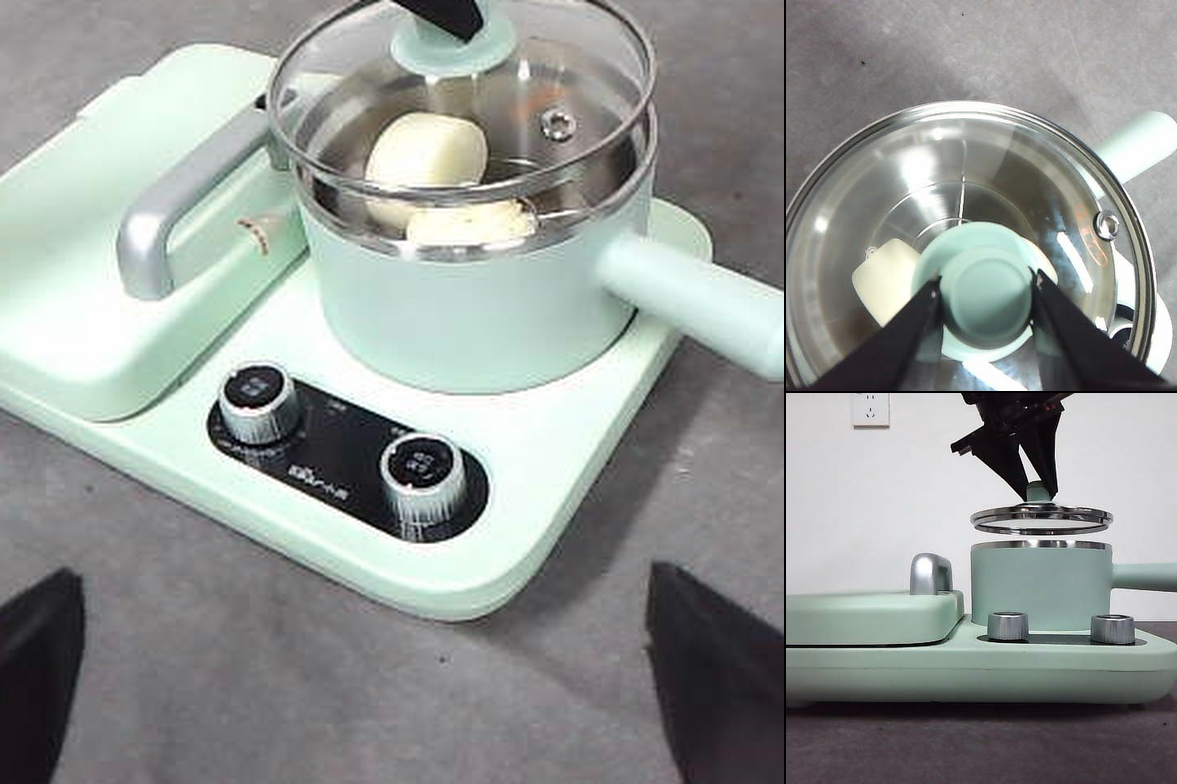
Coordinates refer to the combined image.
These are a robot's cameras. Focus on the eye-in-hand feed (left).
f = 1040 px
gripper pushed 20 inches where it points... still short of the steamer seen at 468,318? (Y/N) N.
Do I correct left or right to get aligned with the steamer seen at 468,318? Right.
